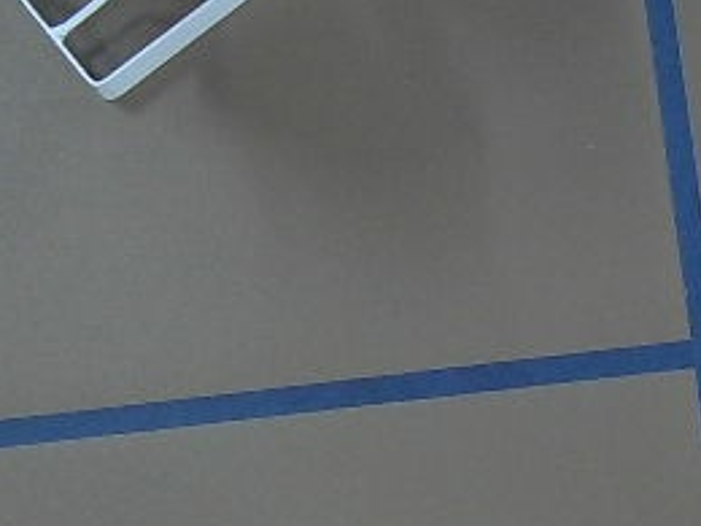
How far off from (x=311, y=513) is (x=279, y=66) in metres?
0.17

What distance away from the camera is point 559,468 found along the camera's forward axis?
0.42m

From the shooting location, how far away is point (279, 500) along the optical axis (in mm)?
435

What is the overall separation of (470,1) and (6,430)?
8.96 inches

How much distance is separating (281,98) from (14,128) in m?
0.10

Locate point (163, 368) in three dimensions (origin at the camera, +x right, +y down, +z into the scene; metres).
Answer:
(-0.066, 0.038, 0.455)

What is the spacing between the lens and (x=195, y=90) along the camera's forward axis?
0.48 metres

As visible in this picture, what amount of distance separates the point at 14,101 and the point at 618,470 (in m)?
0.26

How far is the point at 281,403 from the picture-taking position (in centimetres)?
44.4

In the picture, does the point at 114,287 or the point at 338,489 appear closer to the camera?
the point at 338,489

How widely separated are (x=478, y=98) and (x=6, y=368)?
195 millimetres

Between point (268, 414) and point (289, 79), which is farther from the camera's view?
point (289, 79)

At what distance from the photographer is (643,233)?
1.426 feet

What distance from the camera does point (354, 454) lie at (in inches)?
17.10

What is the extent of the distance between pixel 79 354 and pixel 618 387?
19.2cm

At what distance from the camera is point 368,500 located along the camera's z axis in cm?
43.0

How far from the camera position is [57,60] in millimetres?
491

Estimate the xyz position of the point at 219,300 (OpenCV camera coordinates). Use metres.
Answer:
(-0.046, 0.014, 0.457)

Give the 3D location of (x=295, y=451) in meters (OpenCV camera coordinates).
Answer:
(-0.019, 0.066, 0.439)

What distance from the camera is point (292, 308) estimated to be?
451 mm
